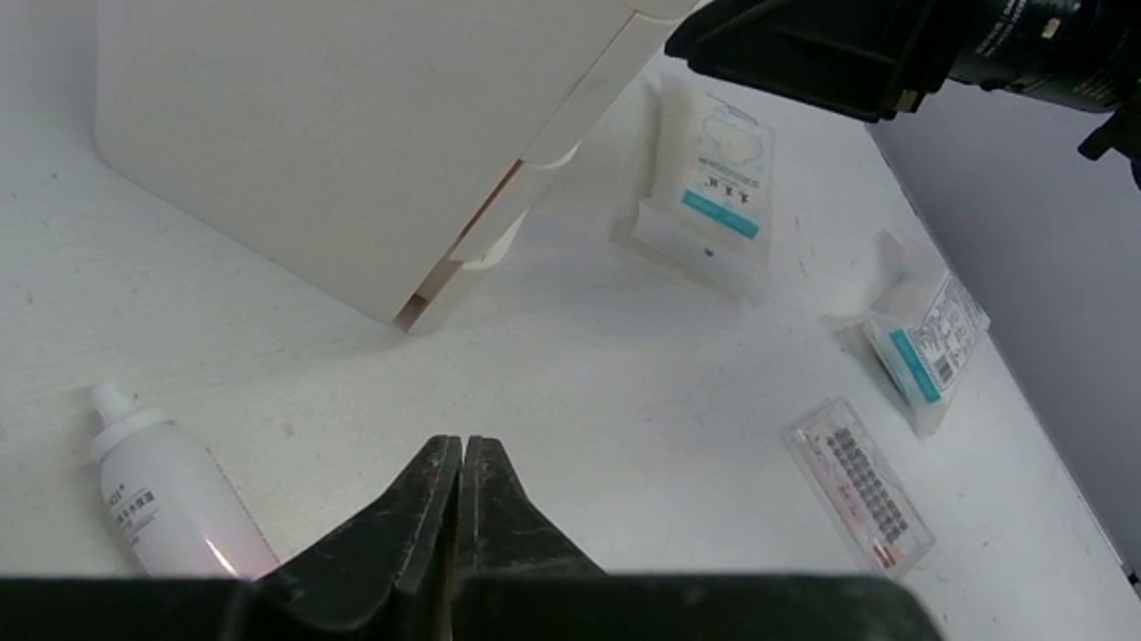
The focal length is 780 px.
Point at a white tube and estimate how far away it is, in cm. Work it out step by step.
Position in the image: (181, 518)
Edge pixels: (116, 523), (212, 460)
Size in pixels = √((212 − 116)² + (523 − 460)²) = 115 px
Physical size ≈ 4.3 cm
Distance = focal length × physical size / size in pixels = 780 × 4.3 / 115 = 29.2 cm
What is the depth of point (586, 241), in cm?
50.9
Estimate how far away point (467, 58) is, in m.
0.265
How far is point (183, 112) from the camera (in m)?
0.332
